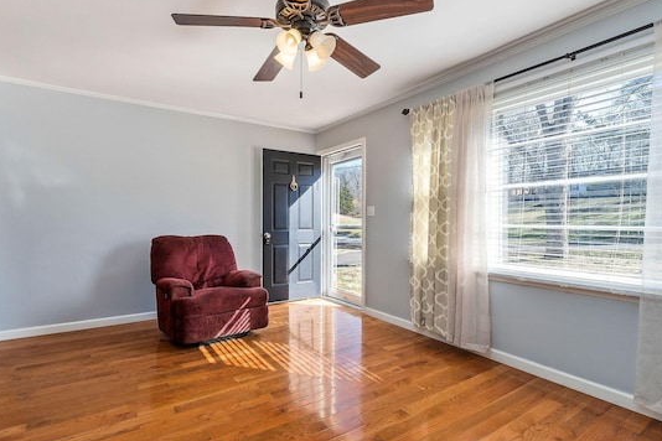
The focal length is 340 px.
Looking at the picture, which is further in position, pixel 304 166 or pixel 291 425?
pixel 304 166

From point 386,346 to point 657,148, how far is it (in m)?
2.30

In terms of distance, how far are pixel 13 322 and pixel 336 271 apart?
3.67m

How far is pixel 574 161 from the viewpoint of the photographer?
2468 millimetres

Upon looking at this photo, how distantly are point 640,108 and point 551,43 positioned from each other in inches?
29.5

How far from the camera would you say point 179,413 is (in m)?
1.95

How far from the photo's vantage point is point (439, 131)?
10.5 feet

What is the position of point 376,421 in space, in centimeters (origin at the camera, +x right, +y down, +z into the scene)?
(25, 113, 195)

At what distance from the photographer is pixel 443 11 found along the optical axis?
7.30 ft

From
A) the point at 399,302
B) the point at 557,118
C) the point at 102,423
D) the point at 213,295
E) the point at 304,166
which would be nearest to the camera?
the point at 102,423

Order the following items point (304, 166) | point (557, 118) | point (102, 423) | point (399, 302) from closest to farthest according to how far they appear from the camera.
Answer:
1. point (102, 423)
2. point (557, 118)
3. point (399, 302)
4. point (304, 166)

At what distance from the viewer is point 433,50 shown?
2741mm

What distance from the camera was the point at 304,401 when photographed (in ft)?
6.98

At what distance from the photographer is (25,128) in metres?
3.08

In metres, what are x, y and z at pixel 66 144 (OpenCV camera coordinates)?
(-2.66, -0.76, 3.27)

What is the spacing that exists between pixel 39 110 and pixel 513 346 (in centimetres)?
472

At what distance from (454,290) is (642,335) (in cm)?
121

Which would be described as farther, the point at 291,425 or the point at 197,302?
the point at 197,302

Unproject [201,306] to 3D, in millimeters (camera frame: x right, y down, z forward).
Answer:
(-1156, 763, 2965)

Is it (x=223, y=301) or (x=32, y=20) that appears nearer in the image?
(x=32, y=20)

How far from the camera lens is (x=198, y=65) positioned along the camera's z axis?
2.83 m

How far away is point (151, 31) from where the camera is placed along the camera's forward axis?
7.57 ft

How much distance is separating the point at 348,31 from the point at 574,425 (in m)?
2.79
